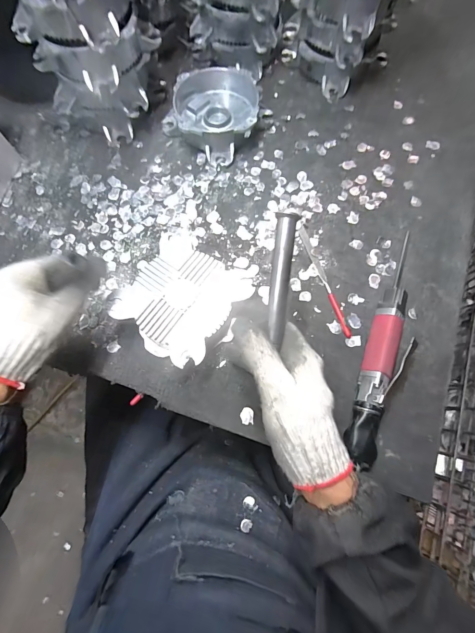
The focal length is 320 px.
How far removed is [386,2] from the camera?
433 millimetres

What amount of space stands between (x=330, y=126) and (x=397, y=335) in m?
0.35

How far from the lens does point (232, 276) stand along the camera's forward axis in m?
0.39

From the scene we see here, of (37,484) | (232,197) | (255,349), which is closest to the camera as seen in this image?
(255,349)

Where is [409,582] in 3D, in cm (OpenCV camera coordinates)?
(13.6, 21.0, 25.3)

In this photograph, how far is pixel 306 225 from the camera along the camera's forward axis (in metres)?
0.45

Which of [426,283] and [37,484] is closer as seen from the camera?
[426,283]

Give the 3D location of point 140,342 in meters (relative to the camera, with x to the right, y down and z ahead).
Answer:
(-0.121, 0.032, 0.399)

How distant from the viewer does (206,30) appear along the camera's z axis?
0.50 m

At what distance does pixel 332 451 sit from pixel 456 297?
11.23 inches

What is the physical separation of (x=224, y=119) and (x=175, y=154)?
95mm

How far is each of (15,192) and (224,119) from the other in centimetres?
33.8

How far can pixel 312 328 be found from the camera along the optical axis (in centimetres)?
40.4

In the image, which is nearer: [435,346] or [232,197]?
[435,346]

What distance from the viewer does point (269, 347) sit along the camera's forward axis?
0.29 meters

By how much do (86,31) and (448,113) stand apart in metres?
0.53

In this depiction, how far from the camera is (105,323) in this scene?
16.43 inches

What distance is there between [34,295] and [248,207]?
295 mm

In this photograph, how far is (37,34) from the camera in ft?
1.28

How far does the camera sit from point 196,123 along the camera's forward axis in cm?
50.0

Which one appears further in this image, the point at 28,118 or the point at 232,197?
the point at 28,118

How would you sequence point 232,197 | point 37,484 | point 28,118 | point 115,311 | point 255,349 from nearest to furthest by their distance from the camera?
1. point 255,349
2. point 115,311
3. point 232,197
4. point 28,118
5. point 37,484

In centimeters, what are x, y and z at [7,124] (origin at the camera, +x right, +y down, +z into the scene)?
(-37.6, -31.5, 52.5)
